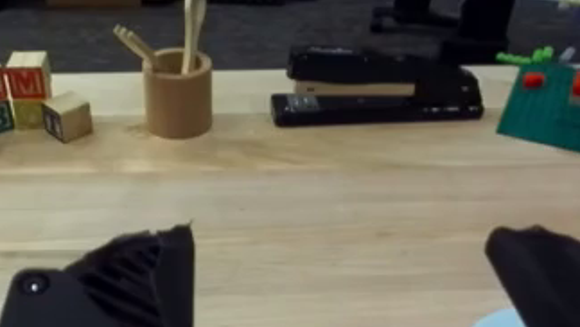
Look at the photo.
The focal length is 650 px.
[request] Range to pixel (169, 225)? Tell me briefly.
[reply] Seen from the camera, pixel (169, 225) lies at a depth of 18 inches.
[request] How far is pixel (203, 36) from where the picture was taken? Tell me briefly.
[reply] The depth of pixel (203, 36) is 115 inches.
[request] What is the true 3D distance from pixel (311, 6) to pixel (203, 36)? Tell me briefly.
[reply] The distance from pixel (311, 6) to pixel (203, 36) is 25 inches.
